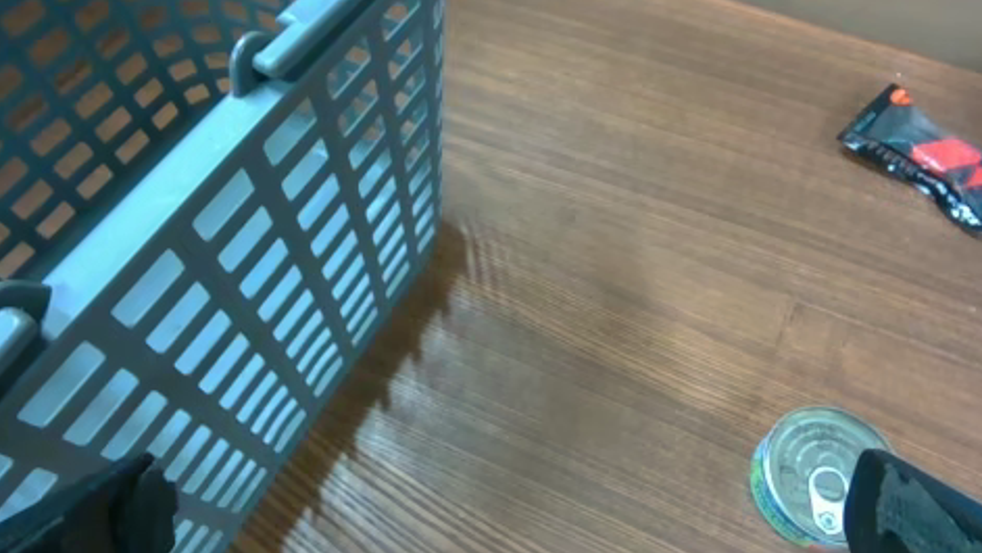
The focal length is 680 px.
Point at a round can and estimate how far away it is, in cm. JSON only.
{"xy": [812, 447], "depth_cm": 37.6}
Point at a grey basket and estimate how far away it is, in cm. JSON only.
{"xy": [140, 145], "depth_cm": 49.1}
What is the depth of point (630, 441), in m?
0.41
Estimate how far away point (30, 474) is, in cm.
19.6
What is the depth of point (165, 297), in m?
0.22
